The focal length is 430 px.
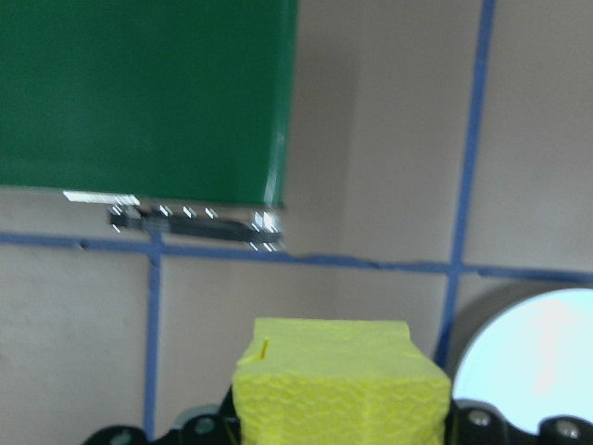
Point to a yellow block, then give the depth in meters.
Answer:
[338, 385], 0.114 meters

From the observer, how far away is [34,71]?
0.254 metres

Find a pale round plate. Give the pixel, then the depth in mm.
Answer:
[527, 362], 353 mm

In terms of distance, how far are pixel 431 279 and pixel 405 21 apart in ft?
0.661

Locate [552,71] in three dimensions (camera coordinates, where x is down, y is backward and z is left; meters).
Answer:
(-0.114, -0.326, -0.193)

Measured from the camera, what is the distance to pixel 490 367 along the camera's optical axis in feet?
1.155

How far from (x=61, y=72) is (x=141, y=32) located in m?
0.054

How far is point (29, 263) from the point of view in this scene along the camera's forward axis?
34.8 centimetres

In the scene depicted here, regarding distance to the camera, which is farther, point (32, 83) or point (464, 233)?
point (464, 233)

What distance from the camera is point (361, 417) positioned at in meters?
0.115

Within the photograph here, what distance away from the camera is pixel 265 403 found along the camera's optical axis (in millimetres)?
115

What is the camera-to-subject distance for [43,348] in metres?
0.361

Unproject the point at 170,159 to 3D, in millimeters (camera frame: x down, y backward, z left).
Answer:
(-38, -263, 80)

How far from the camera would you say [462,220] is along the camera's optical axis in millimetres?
344

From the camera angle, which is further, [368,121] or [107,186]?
[368,121]

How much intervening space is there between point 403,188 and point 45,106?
9.95 inches

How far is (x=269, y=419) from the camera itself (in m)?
0.115

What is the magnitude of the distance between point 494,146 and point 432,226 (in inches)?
3.07

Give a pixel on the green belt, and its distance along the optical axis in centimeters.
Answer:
(149, 92), 25.7 centimeters

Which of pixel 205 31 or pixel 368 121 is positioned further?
pixel 368 121
